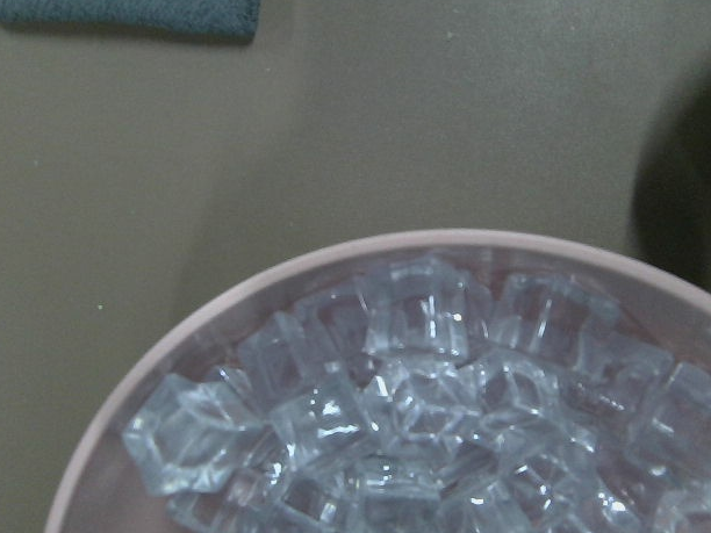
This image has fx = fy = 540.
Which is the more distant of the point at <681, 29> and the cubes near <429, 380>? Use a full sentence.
Of the point at <681, 29> and the cubes near <429, 380>, the one with the larger depth is the point at <681, 29>.
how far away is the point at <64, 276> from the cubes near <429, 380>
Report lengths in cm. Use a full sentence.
The direct distance between the cubes near <429, 380> and the point at <64, 276> works out to 17.0cm.
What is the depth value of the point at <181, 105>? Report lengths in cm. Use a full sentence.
From where the picture was taken, the point at <181, 105> is about 22.5cm away.
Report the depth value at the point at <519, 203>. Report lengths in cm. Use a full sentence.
The estimated depth of the point at <519, 203> from the camera is 20.9cm.
